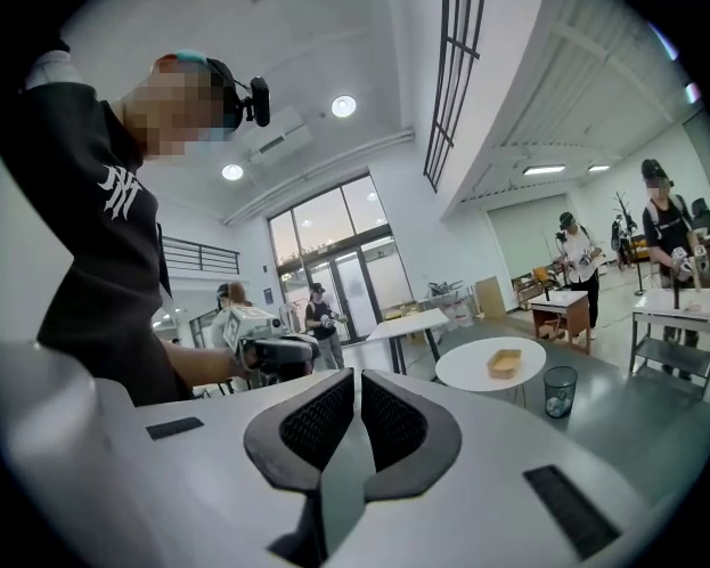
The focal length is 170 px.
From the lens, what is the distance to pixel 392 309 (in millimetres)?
4173

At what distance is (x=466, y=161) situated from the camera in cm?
183.9

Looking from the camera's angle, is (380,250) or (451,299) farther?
(380,250)

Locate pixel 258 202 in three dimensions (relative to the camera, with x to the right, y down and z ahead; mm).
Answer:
(-2788, -2348, 4367)

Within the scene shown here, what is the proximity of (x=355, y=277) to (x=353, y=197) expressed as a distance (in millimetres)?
2205

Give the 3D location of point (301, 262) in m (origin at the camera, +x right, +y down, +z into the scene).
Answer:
(-1.486, -0.586, 4.681)

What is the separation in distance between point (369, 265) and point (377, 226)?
1.016 metres

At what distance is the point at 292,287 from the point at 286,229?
70.07 inches

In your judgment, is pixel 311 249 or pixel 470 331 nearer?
pixel 470 331

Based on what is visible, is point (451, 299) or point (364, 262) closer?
point (451, 299)

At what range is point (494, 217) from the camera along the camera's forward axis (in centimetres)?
348.1

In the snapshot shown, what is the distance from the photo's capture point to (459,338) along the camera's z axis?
254.6cm

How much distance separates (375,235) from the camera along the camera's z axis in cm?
424.2

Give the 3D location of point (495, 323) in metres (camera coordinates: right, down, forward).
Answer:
(2.578, 0.719, 2.621)

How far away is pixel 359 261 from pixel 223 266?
3894mm

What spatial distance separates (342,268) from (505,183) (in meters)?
4.464

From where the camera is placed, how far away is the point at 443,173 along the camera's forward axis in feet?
8.723

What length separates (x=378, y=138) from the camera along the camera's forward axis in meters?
3.768

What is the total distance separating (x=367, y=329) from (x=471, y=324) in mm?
2403

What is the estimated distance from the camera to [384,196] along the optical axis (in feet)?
13.367

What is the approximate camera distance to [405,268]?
154.64 inches
